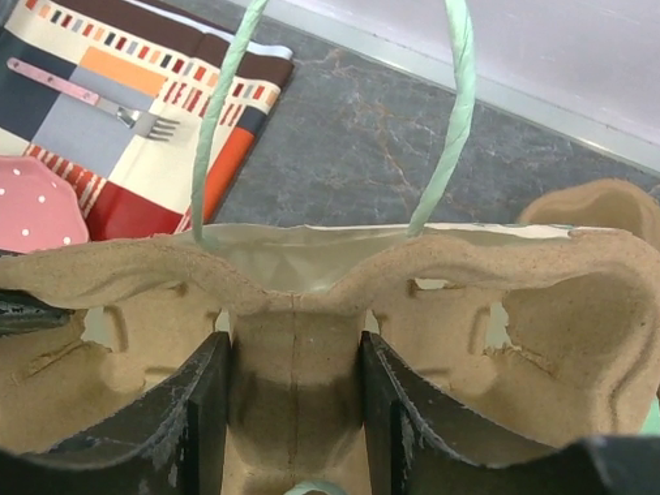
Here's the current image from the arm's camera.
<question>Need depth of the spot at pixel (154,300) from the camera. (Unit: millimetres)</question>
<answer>172 millimetres</answer>
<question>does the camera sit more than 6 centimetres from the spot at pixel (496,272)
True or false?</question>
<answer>true</answer>
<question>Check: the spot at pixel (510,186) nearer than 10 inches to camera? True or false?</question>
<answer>false</answer>
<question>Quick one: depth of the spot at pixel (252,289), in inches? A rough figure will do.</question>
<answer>5 inches</answer>
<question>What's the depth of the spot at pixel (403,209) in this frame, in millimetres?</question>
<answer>448 millimetres</answer>
